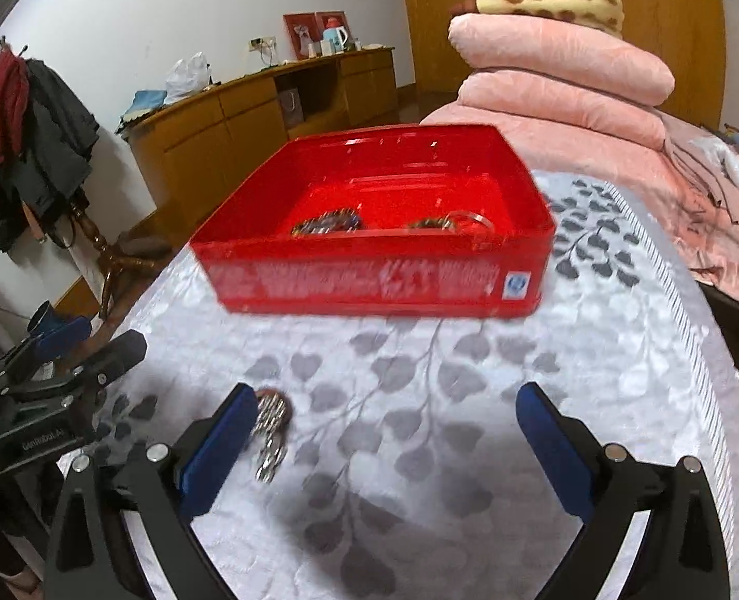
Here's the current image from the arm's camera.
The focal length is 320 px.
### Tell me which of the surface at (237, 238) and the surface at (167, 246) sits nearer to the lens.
surface at (237, 238)

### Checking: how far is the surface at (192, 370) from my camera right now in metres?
0.207

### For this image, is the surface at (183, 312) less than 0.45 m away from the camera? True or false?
True

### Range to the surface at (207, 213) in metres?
1.443

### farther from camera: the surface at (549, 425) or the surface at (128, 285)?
surface at (128, 285)

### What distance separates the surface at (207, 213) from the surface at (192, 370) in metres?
1.506

